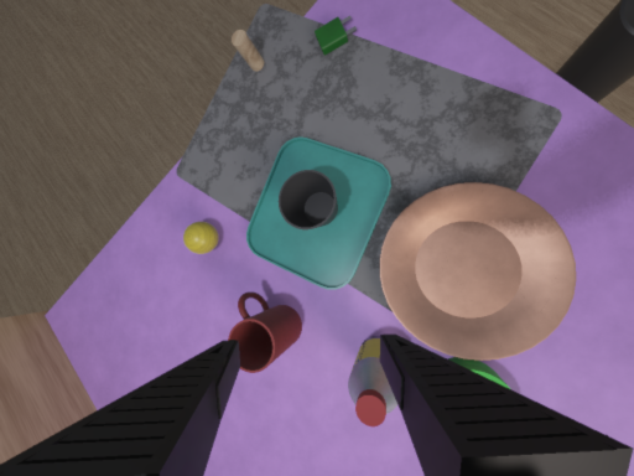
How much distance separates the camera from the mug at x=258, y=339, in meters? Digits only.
0.44
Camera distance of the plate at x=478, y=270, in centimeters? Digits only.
39
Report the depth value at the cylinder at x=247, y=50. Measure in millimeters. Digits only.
463
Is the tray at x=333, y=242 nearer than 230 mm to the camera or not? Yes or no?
no
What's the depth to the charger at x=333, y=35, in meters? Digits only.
0.46
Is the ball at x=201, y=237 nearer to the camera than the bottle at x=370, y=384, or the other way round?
bottle
